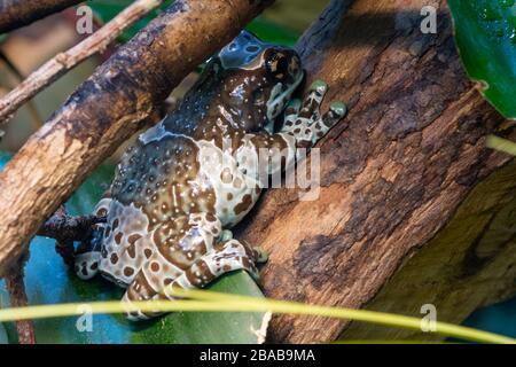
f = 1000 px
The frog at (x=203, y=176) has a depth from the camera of 20.5 cm.
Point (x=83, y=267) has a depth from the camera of 20.4 cm.
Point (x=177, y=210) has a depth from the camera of 20.3 cm.
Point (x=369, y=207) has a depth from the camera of 19.0 cm.
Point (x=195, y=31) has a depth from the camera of 18.1 cm.
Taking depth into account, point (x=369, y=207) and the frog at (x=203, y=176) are 3.6 cm apart.
